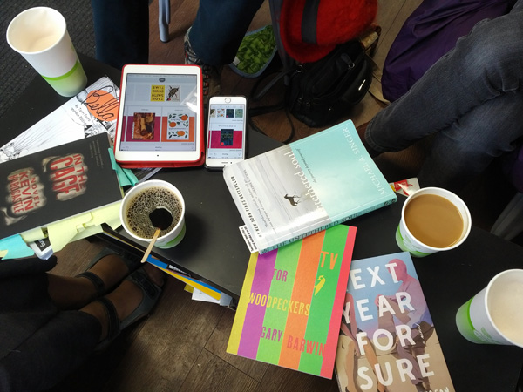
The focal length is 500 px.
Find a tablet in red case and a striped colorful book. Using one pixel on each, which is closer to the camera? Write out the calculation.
Tablet in red case: at (160, 117), depth ≈ 76.0 cm
Striped colorful book: at (295, 303), depth ≈ 68.3 cm
Compare the depths: 68.3 < 76.0
Closer: striped colorful book
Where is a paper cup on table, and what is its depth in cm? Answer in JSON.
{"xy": [48, 49], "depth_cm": 70.7}
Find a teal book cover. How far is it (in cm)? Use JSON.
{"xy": [307, 186], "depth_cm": 73.1}
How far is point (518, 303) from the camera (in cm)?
64.3
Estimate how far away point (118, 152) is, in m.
0.736
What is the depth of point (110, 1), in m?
0.936
